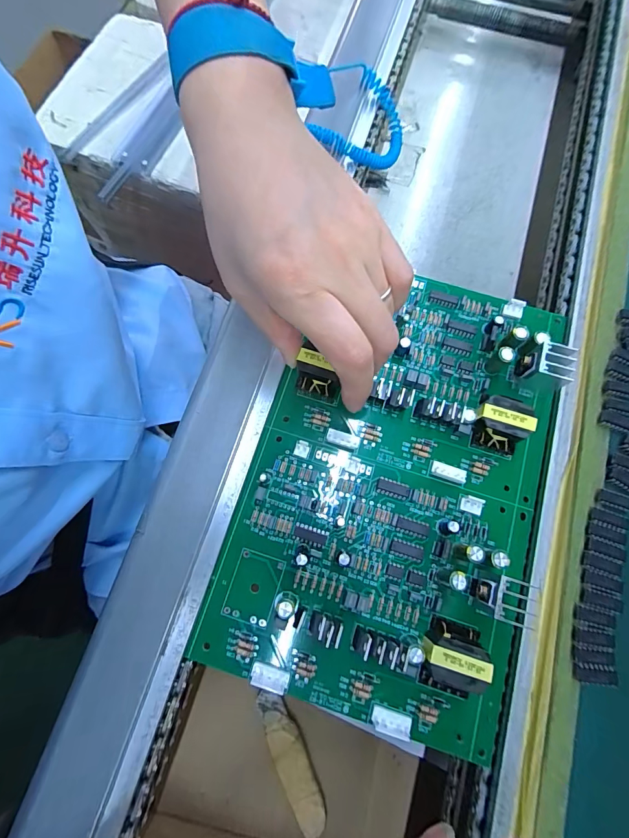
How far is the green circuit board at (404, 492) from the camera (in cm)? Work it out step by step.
Opposite edges: (469, 289), (333, 714)
Real span ≈ 25.1 cm
Apparent span = √((469 - 333)² + (714 - 289)²) = 446 px
Focal length ≈ 390 px
Depth = focal length · real span / apparent span = 390 · 25.1 / 446 = 21.9 cm
